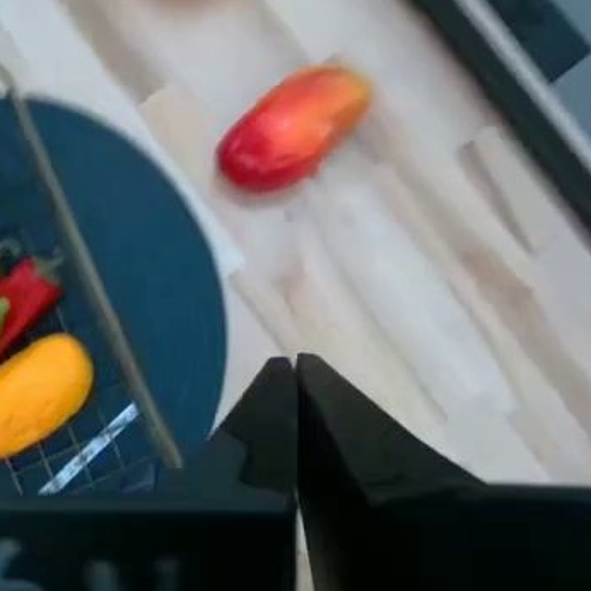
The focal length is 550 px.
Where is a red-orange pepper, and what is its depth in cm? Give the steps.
Pixel: (284, 137)
Endpoints: (237, 186), (353, 70)
Size in pixels = sqrt((353 - 237)^2 + (186 - 70)^2) = 164 px
Actual size: about 11.5 cm
Distance from the camera = focal length * actual size / size in pixels = 550 * 11.5 / 164 = 38.6 cm
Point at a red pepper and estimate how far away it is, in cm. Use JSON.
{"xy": [29, 286], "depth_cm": 37.6}
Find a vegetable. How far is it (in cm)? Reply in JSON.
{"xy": [29, 395], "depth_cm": 35.7}
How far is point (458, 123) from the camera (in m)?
0.429
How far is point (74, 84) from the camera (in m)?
0.427
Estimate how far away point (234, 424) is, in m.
0.075
